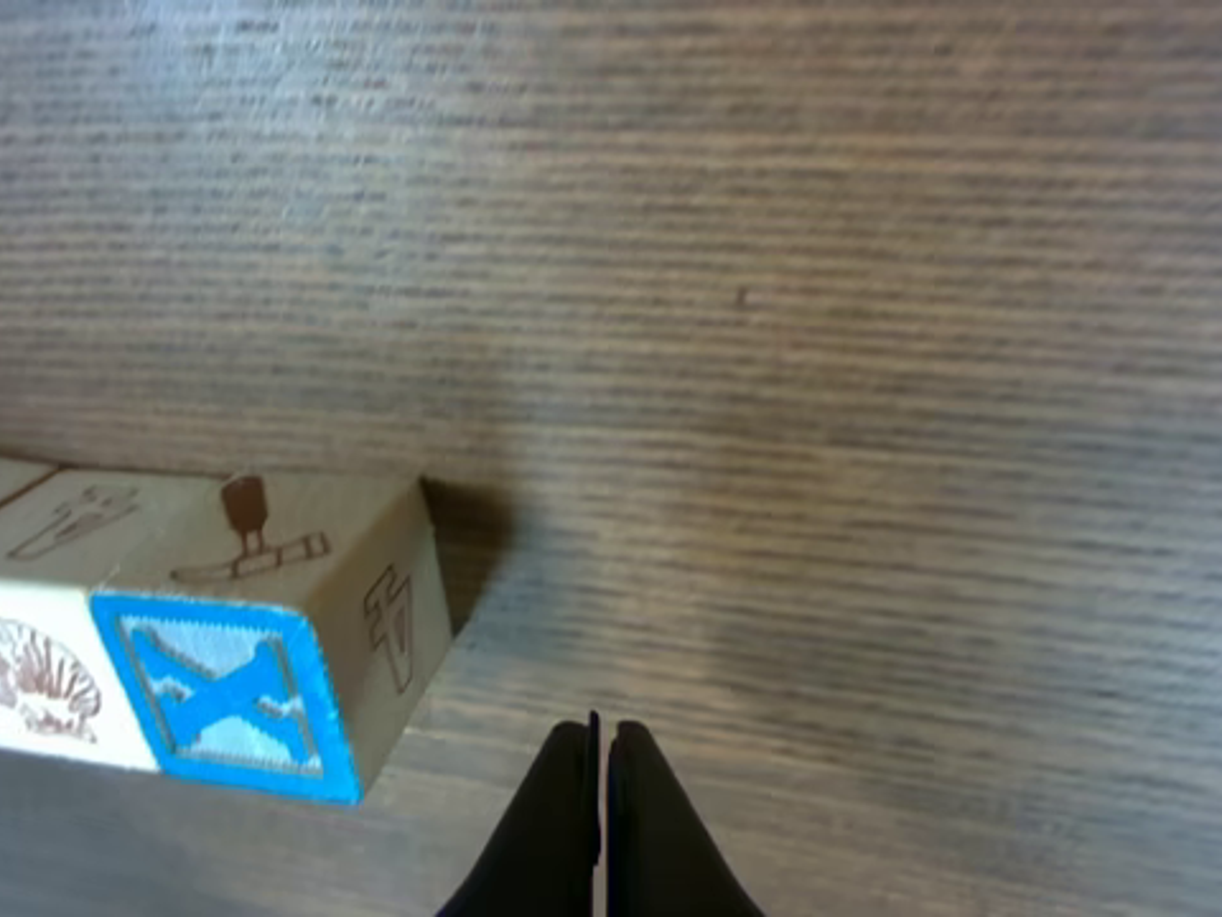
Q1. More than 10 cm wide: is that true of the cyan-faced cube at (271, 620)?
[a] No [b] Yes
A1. [a]

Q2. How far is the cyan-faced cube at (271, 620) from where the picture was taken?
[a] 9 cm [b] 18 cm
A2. [a]

